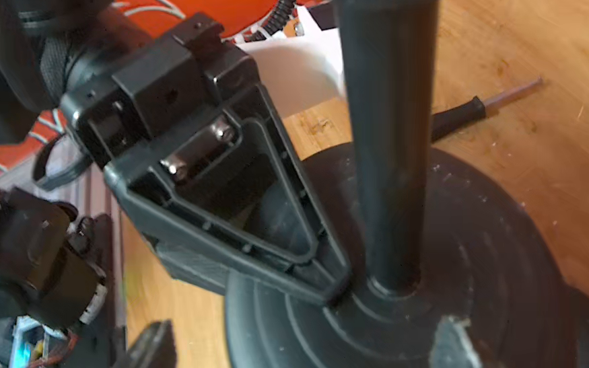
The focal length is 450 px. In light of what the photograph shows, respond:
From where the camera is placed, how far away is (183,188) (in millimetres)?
163

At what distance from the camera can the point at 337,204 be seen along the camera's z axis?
164 mm

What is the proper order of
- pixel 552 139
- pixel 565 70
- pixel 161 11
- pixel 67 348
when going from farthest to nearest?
1. pixel 161 11
2. pixel 67 348
3. pixel 565 70
4. pixel 552 139

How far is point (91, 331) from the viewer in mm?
494

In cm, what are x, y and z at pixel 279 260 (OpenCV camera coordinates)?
(-0.5, 2.1, 15.1)

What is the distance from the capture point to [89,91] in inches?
6.25

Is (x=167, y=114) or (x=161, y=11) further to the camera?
(x=161, y=11)

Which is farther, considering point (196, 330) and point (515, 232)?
point (196, 330)

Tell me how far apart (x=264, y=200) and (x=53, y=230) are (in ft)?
1.158

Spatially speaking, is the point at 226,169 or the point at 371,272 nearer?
the point at 371,272

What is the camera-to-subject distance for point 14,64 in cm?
19.7

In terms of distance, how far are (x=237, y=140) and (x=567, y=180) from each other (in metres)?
0.338

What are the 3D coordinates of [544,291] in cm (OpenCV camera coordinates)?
(7.6, 2.9, 14.3)

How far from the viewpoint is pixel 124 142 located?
17.1cm

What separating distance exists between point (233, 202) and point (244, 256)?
0.032 meters

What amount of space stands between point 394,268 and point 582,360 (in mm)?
254

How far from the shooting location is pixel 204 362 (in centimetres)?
43.6

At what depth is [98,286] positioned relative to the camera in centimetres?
51.4

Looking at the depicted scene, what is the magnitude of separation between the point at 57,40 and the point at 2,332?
1.503ft

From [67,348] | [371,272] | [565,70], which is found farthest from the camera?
[67,348]

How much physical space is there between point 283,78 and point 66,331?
402mm

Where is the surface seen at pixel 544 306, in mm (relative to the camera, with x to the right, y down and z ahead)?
(74, 32, 141)

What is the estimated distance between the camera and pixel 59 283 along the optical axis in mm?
470
